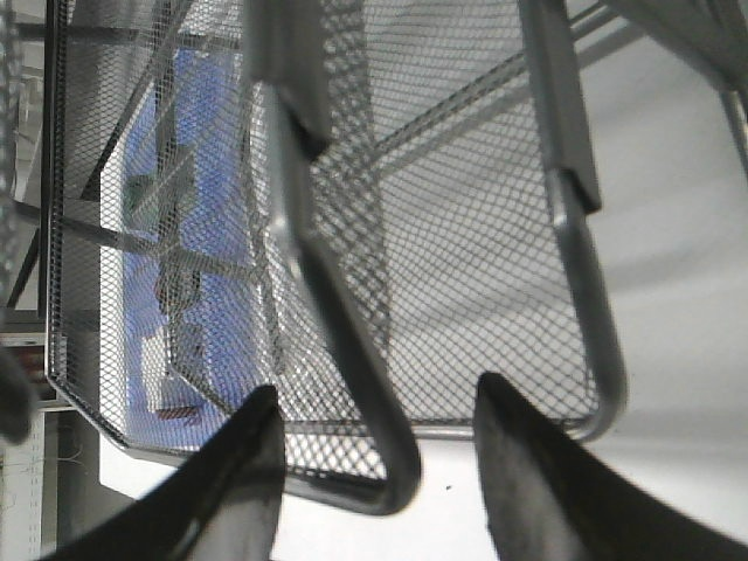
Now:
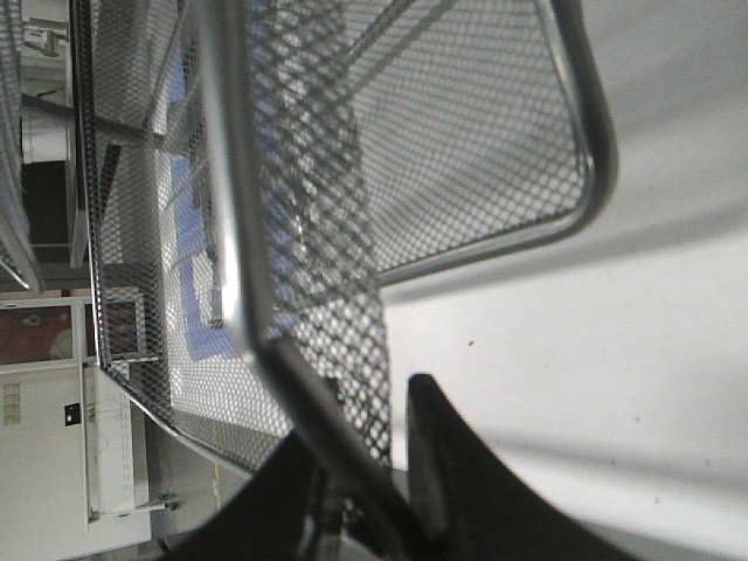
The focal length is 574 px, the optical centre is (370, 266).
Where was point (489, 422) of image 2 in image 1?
out of view
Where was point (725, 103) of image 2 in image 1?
[715, 350]
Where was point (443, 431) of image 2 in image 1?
on the gripper
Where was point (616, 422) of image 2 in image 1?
out of view
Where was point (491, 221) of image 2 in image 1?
hidden
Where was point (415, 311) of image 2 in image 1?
hidden
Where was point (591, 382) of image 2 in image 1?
out of view
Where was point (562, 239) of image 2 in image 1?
hidden
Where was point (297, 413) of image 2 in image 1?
on the gripper
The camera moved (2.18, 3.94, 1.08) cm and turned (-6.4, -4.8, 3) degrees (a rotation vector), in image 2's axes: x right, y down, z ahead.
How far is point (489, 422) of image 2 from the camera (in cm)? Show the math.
Match in image 1: out of view, so can't triangulate
Depth by eye ≈ 21.9 cm
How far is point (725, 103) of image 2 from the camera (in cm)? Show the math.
Match in image 1: (715, 350)
Lens distortion: small
Corrected for the turn = (715, 350) rotated by (6.4, 4.8, -3) degrees = (783, 268)
Parallax in y = 268 − 103 = 165 px
Pixels from centre = 268 − 266 = 2 px
Depth = (focal length × move down − pixels from centre × move ahead) / parallax = (574 × 3.94 − 2 × 1.08) / 165 = (2261.56 − 2.16) / 165 = 2259.4 / 165 = 13.7 cm
